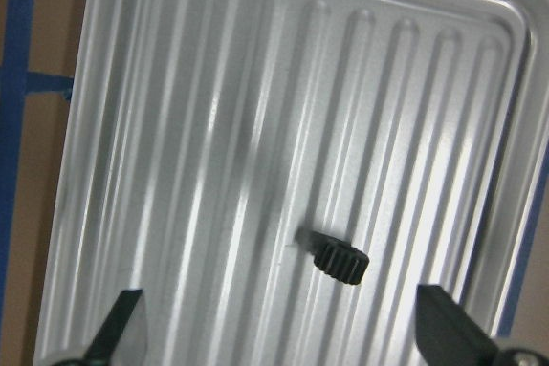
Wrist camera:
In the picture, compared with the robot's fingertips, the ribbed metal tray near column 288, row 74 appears higher.
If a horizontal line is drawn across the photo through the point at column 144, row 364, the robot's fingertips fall above it.
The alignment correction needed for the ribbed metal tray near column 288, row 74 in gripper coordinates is 0.6 cm to the right and 8.1 cm up.
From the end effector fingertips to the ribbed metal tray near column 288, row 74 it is 8.9 cm.
